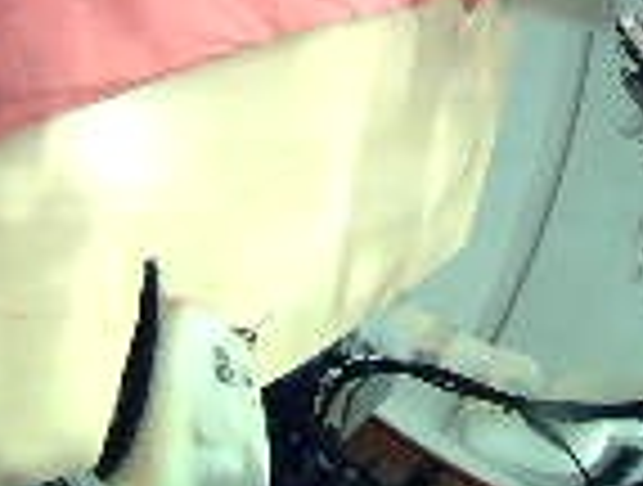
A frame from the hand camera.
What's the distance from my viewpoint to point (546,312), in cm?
117.2 cm
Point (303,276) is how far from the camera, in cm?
35.3 cm
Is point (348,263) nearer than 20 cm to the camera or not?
no
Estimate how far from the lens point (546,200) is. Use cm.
106.0 cm
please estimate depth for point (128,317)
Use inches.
8.5 in
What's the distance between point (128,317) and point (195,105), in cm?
14.8 cm
